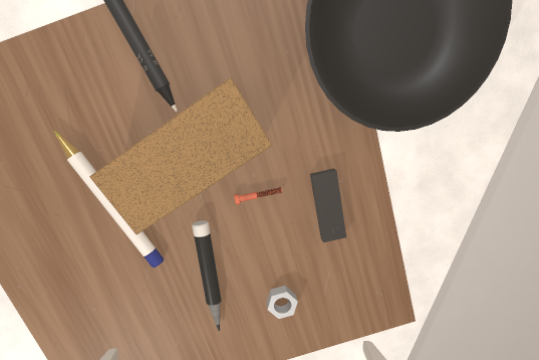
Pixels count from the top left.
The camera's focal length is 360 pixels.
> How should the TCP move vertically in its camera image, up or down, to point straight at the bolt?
up
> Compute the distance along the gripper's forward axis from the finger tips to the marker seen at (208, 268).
roughly 15.6 cm
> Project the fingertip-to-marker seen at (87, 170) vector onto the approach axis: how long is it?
roughly 16.1 cm
